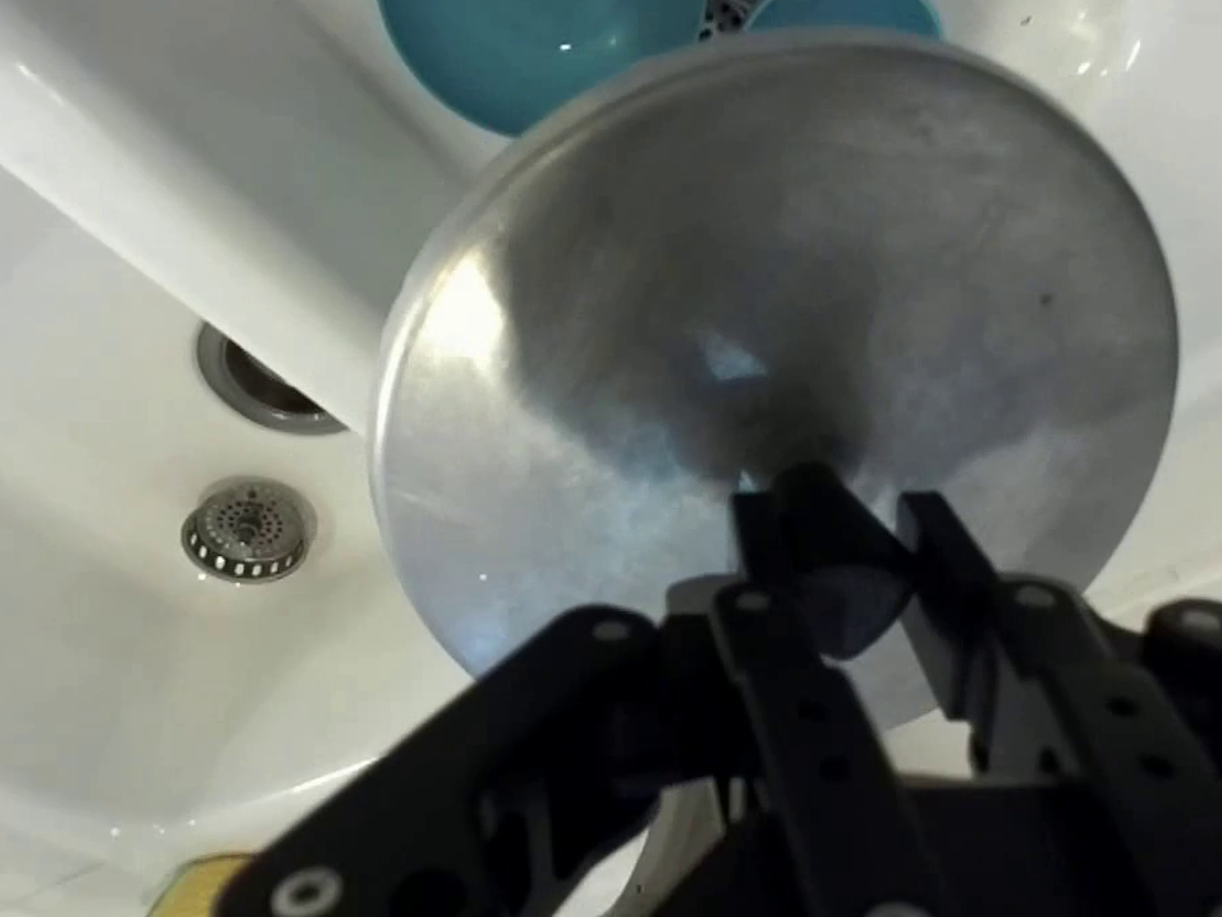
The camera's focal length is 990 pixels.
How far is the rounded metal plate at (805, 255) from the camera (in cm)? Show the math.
True span ≈ 13.5 cm
Edges: (380, 388), (1165, 273)
Apparent span = √((1165 − 380)² + (388 − 273)²) = 793 px
Distance = focal length × true span / apparent span = 990 × 13.5 / 793 = 16.9 cm
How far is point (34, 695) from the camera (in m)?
0.621
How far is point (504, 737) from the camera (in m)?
0.100
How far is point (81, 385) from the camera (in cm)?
63.1
